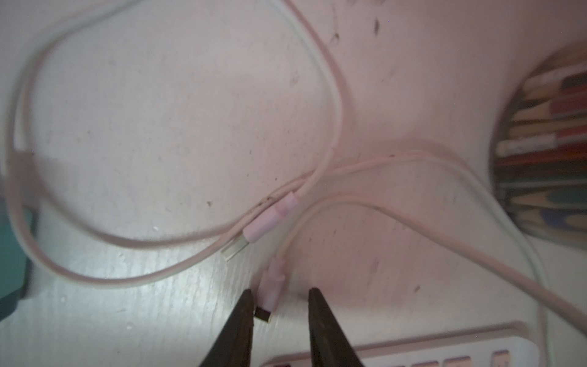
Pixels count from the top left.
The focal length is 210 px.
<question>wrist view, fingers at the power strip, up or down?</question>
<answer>It's down.</answer>
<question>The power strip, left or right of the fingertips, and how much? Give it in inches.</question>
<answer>Roughly 4.4 inches right for the power strip.</answer>
